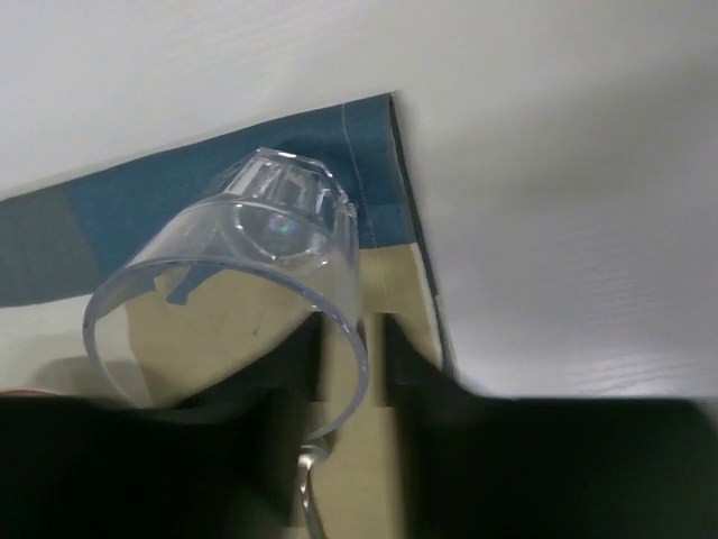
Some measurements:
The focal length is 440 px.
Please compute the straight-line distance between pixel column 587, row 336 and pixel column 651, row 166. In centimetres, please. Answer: 7.4 cm
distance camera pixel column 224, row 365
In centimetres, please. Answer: 23.7 cm
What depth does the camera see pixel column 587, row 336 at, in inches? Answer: 7.5 in
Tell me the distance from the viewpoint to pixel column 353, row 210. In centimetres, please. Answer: 19.8 cm
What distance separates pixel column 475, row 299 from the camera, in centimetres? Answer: 19.9 cm
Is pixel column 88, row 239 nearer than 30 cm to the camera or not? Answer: yes
